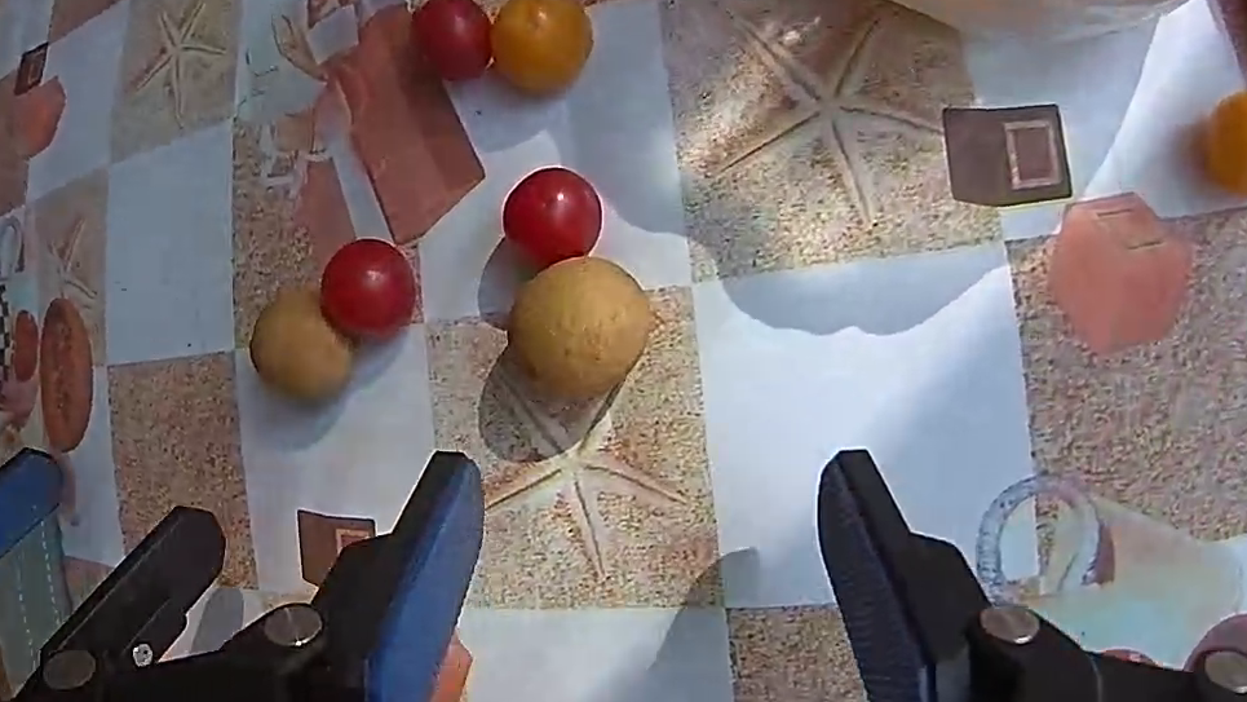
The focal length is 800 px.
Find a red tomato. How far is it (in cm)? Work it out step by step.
Position in the image: (552, 213)
Edge pixels: (503, 232), (601, 200)
Apparent span = sqrt((601 - 503)^2 + (232 - 200)^2) = 103 px
True span: about 2.1 cm
Distance = focal length * true span / apparent span = 800 * 2.1 / 103 = 16.3 cm
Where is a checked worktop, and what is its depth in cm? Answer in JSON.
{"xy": [836, 696], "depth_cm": 14.0}
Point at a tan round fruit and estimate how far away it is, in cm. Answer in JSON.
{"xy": [580, 327], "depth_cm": 14.2}
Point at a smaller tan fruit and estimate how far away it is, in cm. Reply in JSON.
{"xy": [300, 343], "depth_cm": 16.4}
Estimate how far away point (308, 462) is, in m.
0.18
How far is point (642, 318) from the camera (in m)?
0.15
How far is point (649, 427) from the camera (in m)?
0.16
